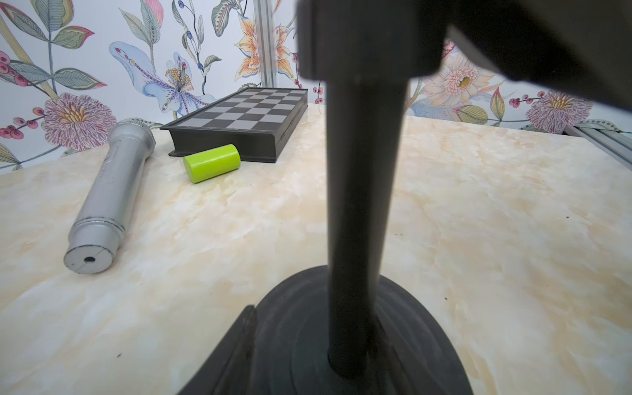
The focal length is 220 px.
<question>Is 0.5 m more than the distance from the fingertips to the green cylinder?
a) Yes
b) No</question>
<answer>a)</answer>
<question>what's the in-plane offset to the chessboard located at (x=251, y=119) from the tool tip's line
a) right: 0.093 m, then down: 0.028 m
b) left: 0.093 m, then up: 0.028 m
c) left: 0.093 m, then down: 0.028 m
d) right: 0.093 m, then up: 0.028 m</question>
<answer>b)</answer>
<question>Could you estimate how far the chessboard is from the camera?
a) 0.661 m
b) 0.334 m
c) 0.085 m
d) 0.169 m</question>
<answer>b)</answer>
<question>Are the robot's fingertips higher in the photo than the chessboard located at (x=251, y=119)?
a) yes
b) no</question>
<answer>b)</answer>
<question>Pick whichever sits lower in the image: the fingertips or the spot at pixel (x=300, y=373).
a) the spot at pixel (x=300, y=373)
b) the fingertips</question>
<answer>a)</answer>
